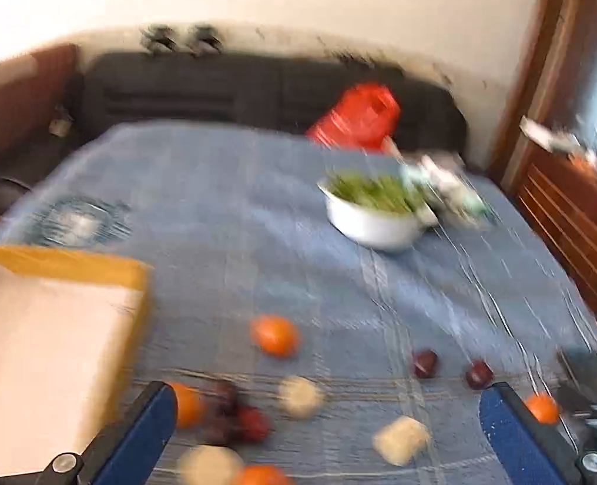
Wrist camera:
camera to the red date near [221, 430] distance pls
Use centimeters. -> The depth is 22.9 centimeters.
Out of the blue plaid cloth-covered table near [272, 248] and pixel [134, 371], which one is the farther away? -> Probably the blue plaid cloth-covered table near [272, 248].
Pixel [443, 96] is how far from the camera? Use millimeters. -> 1512 millimeters or so.
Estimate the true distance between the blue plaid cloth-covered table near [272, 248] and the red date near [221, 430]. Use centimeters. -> Just about 24.9 centimeters.
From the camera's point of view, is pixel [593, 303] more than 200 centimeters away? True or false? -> False.
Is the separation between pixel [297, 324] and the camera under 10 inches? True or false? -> False.
